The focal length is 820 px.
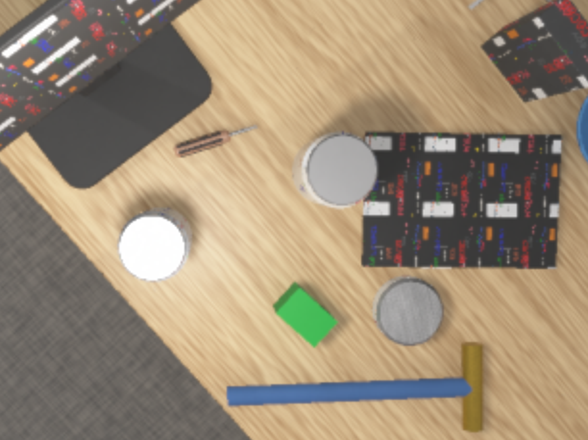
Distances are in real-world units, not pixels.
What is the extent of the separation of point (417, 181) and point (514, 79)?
17.0 centimetres

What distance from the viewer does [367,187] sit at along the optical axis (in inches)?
35.12

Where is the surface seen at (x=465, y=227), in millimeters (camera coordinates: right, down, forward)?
(216, 10, 1044)

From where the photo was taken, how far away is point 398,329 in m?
1.019

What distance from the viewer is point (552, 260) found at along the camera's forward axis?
1056 millimetres

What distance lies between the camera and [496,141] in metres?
1.041

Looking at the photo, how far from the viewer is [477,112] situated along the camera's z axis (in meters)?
1.050

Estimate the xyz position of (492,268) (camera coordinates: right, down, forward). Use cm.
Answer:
(25.1, 6.1, 104.9)

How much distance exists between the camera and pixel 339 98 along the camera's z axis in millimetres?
1033

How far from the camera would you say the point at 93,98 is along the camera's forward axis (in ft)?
3.267

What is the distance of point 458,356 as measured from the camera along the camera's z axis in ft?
3.491
